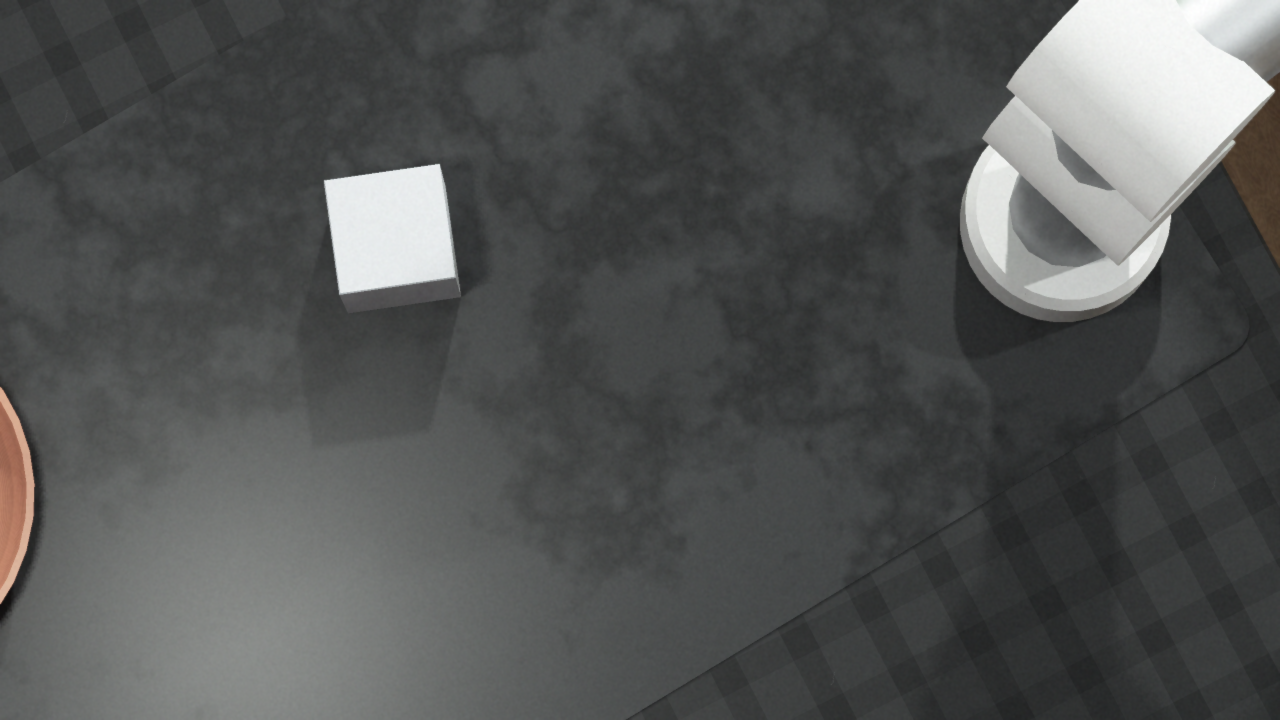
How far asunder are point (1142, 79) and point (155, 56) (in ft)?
1.520

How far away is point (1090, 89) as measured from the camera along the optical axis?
50.47 inches

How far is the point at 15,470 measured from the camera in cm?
150.9

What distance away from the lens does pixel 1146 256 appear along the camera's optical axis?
1509 millimetres

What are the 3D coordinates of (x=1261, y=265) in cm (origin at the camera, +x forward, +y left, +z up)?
(154.6, -25.2, 3.8)

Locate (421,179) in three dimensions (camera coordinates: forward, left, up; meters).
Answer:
(1.503, 0.086, 0.071)

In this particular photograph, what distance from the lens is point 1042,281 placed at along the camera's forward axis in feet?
4.947

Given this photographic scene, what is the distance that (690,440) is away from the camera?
1534mm

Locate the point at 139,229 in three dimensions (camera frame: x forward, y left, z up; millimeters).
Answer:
(1547, 203, 53)

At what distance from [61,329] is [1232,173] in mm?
932

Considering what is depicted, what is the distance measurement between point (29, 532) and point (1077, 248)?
424 mm

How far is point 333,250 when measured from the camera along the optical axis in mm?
1499

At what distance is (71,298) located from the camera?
5.061ft

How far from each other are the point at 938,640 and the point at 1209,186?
0.710 feet

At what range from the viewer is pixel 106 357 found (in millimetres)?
1539

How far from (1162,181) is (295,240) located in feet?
1.350

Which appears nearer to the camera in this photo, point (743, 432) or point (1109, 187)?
point (1109, 187)

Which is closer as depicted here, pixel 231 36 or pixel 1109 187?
pixel 1109 187

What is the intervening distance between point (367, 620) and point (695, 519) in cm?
13.7

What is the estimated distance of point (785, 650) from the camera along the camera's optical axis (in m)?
1.522
